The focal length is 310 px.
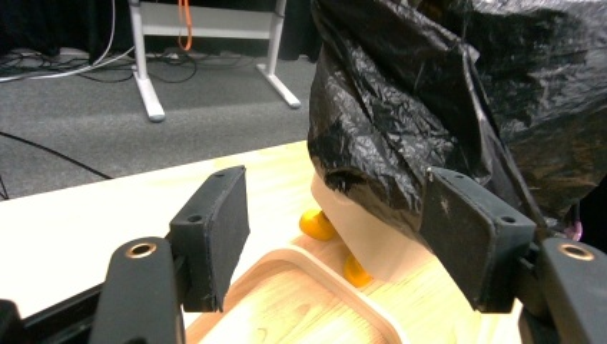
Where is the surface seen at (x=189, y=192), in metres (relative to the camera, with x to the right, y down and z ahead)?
(-0.141, 0.025, 0.382)

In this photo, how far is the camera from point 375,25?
0.504 ft

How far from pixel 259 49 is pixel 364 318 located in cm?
212.1

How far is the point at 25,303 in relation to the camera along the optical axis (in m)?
0.258

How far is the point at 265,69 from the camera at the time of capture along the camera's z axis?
1.974 metres

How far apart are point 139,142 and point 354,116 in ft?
4.437

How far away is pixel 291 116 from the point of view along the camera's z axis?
1725 millimetres

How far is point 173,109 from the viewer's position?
1.517m

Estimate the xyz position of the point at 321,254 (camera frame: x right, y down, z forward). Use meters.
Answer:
(0.020, 0.096, 0.365)

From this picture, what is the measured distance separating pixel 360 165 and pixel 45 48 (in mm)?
2053

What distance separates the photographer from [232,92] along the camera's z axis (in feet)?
5.773

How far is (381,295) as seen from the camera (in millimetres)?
344

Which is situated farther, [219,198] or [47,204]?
[47,204]

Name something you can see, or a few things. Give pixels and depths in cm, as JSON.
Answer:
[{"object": "bag", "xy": [443, 92], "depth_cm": 13.5}]

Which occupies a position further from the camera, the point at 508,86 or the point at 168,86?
the point at 168,86

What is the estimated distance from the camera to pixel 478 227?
0.233ft

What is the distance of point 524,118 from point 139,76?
1780 millimetres

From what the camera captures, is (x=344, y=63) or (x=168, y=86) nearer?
(x=344, y=63)
